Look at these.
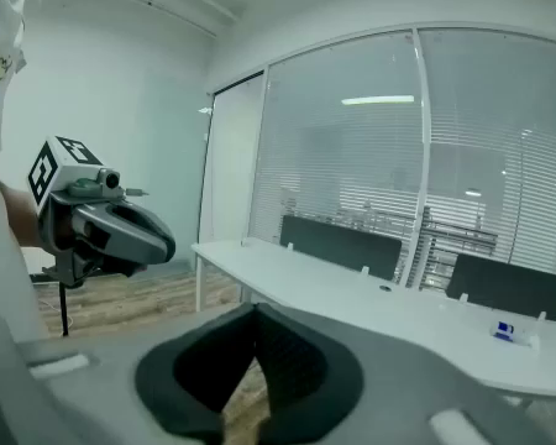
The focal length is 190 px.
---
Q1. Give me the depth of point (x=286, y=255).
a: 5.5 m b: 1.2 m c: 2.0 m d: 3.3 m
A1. b: 1.2 m

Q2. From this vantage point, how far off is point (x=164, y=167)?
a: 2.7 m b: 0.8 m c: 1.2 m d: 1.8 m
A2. d: 1.8 m

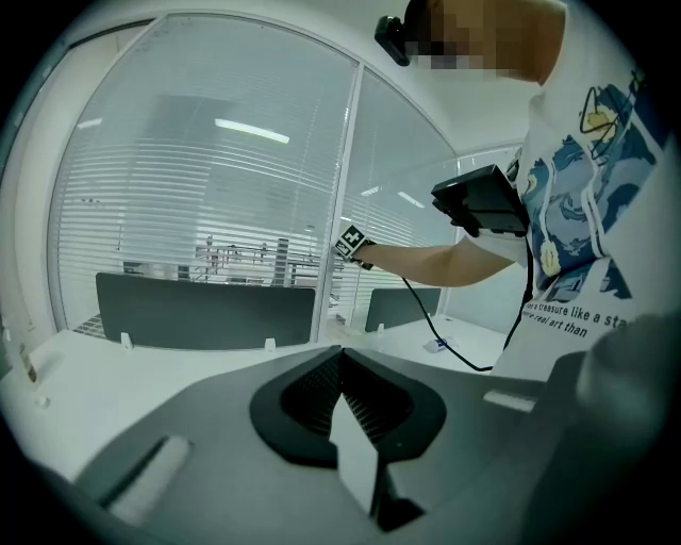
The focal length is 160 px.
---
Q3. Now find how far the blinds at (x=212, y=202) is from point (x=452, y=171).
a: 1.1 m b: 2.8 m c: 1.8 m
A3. c: 1.8 m

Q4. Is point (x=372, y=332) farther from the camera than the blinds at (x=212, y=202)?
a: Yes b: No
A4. a: Yes

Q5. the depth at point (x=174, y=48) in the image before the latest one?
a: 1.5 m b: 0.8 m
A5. a: 1.5 m

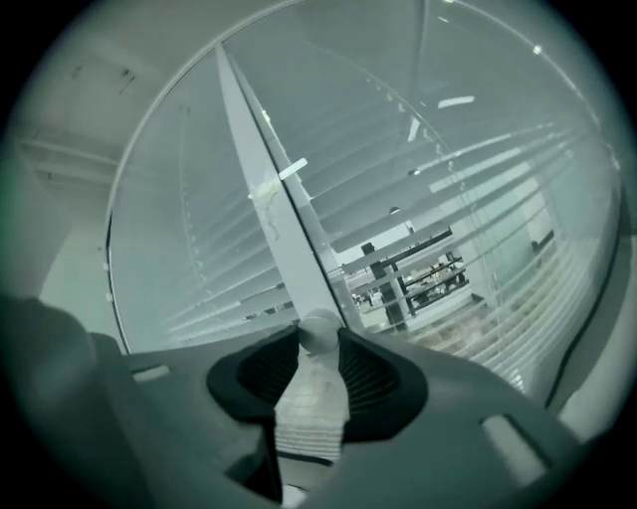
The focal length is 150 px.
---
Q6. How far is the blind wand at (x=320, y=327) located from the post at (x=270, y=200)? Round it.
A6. 0.1 m

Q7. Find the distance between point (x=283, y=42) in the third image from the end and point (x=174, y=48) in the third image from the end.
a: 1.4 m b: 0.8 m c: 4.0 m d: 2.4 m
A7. a: 1.4 m

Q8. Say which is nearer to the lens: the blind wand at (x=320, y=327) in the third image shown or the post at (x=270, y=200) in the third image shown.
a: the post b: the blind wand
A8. b: the blind wand

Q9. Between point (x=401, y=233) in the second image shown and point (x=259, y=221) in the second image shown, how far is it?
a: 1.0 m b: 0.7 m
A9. b: 0.7 m

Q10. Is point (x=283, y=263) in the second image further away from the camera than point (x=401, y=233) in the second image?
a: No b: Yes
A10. a: No

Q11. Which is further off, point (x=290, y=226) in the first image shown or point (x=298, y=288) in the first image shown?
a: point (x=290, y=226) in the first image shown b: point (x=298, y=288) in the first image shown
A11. a: point (x=290, y=226) in the first image shown

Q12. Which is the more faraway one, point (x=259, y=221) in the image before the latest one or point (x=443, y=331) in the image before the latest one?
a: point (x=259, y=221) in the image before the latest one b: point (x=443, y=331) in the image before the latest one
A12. b: point (x=443, y=331) in the image before the latest one

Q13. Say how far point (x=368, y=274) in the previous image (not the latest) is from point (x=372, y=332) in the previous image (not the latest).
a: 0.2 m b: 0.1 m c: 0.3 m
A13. c: 0.3 m

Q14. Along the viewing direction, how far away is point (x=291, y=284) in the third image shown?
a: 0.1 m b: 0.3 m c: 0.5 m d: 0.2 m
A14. a: 0.1 m

